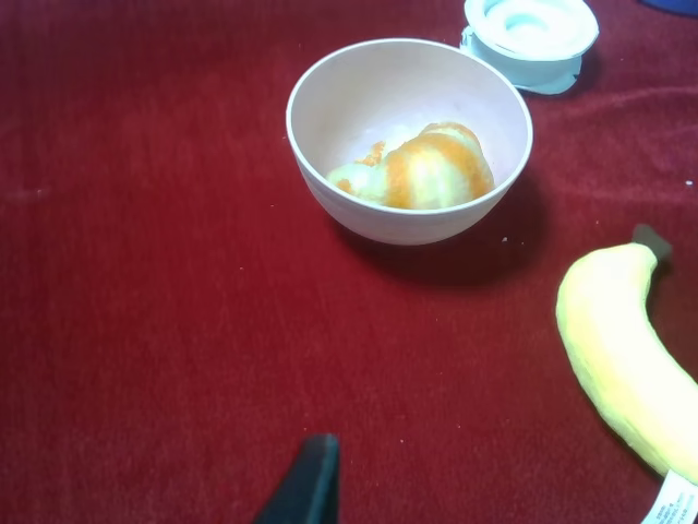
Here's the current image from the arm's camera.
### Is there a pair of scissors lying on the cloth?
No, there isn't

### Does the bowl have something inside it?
Yes, it does

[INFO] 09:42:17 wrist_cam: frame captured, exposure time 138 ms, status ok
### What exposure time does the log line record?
138 ms

### Let me know the depth of the point at (509, 151). No need to be exact. Tell me briefly.
Depth: 40 cm.

### I'd like the distance from the camera to the spot near (420, 168). No need to be exact. Tell me briefly.
Approximately 37 cm.

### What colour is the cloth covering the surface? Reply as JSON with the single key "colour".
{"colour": "red"}

